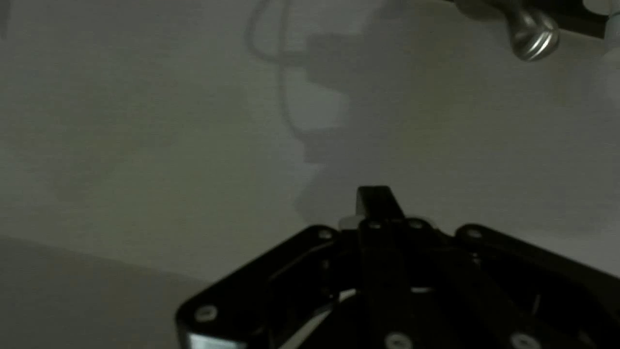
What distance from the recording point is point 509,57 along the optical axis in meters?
0.369

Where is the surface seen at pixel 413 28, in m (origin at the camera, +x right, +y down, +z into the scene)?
(0.103, -0.151, 0.364)

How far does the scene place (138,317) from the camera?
359 mm

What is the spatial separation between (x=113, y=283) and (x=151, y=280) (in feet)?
0.139

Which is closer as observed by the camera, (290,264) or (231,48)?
(290,264)

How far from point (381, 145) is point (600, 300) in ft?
0.945

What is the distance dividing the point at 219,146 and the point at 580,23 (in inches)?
14.92

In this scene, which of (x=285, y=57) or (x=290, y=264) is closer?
(x=290, y=264)

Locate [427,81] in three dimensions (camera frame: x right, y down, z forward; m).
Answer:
(0.119, -0.098, 0.368)

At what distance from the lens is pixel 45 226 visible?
356 millimetres

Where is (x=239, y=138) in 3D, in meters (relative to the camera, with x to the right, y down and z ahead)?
(-0.075, -0.038, 0.363)

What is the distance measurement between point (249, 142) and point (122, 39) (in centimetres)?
16.4

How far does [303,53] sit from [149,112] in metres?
0.166

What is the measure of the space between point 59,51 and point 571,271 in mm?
443

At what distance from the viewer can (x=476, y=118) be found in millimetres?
373

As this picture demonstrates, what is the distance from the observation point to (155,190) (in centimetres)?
35.4

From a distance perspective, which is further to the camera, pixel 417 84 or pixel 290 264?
pixel 417 84

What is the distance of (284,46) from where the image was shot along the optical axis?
363 mm

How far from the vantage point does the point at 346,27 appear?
0.364 m

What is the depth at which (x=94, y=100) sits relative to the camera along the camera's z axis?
1.163 feet

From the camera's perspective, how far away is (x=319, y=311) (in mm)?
119
